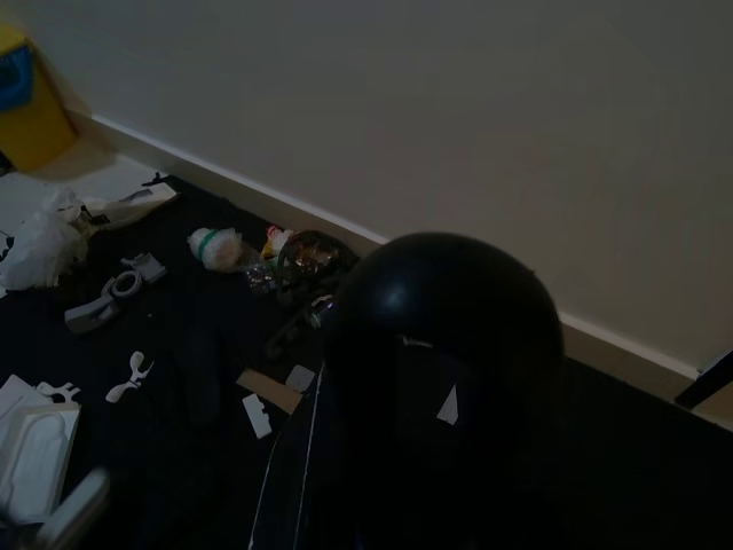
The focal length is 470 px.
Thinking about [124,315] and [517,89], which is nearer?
[517,89]

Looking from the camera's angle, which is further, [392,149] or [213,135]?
[213,135]

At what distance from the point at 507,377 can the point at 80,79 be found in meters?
1.110

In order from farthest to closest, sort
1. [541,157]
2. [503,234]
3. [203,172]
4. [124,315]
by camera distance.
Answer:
[203,172] > [124,315] > [503,234] > [541,157]

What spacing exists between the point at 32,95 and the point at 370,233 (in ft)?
2.544

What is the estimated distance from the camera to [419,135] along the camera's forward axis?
0.566 meters

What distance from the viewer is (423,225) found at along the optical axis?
2.208 feet

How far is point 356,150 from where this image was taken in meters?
0.645

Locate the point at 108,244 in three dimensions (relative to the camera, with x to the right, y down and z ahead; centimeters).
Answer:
(-47.0, -4.6, 86.5)

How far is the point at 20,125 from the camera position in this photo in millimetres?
962

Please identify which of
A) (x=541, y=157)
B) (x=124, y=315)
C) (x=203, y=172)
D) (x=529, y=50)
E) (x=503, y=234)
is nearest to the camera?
(x=529, y=50)

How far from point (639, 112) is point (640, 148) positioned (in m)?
0.036

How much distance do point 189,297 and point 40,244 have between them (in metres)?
0.242

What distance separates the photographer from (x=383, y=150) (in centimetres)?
61.7

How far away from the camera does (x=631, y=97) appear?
41.2 cm

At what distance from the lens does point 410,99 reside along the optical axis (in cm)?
53.7

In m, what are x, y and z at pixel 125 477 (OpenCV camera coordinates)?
(-0.313, 0.275, 0.616)

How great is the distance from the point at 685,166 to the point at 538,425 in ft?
1.509

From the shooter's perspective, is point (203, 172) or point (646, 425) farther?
point (203, 172)

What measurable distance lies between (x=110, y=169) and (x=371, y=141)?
683 mm

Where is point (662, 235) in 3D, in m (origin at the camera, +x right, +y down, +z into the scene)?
(0.316, -0.035, 0.485)

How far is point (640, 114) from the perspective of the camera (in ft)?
1.367

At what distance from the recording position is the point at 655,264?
0.514 metres
